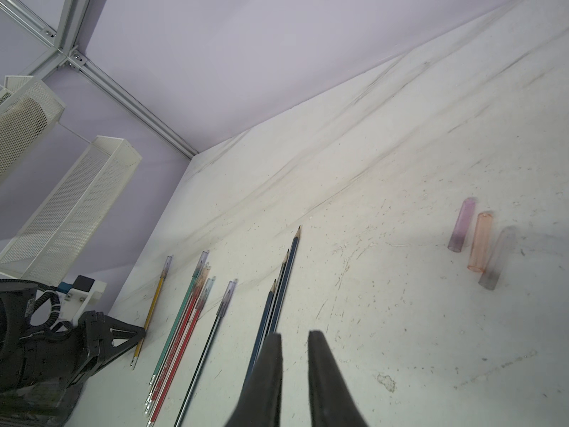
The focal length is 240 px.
<question>Pixel [450, 192] or pixel [313, 99], which one's closer?</question>
<answer>pixel [450, 192]</answer>
<question>Q: distance between pixel [440, 216] and pixel [318, 139]? Use mm.</question>
<answer>240 mm</answer>
<question>Pixel [385, 309] closer than 400 mm to the lens? Yes or no?</question>
<answer>yes</answer>
<question>Give an estimate of the distance between pixel [266, 325] and pixel [408, 147]. Use mm.</question>
<answer>261 mm</answer>
<question>Depth reading at pixel [318, 139]? Use mm.</question>
<answer>411 mm</answer>
